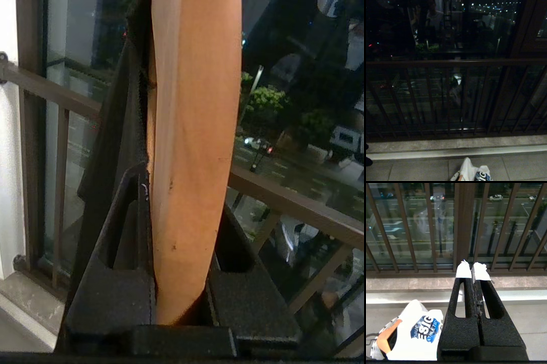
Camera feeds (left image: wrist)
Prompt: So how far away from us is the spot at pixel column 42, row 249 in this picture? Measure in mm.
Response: About 1223 millimetres.

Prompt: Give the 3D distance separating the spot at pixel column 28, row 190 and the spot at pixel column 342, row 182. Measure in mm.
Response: It's about 840 millimetres.

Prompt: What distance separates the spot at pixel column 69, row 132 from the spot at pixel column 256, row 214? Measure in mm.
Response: Close to 482 millimetres.

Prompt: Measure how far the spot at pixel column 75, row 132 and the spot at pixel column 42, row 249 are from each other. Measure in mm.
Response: The distance is about 637 millimetres.

